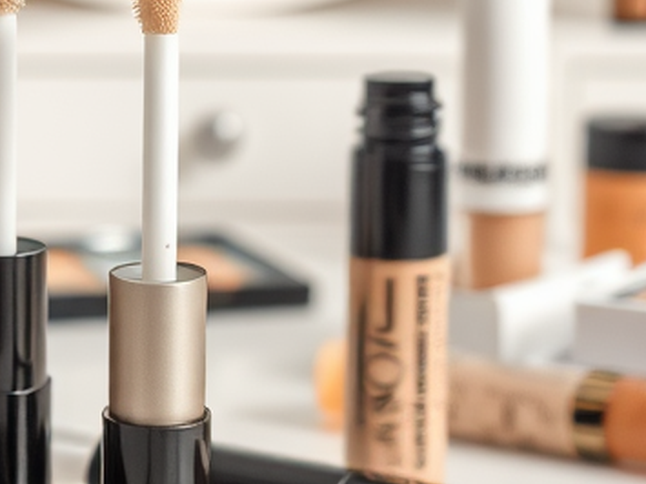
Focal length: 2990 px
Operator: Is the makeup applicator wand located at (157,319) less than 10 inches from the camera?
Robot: nope
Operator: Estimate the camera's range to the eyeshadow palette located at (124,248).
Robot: 29.8 inches
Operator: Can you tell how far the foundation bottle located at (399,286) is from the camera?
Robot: 21.7 inches
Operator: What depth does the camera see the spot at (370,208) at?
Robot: 21.7 inches
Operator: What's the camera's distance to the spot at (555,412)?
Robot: 23.3 inches
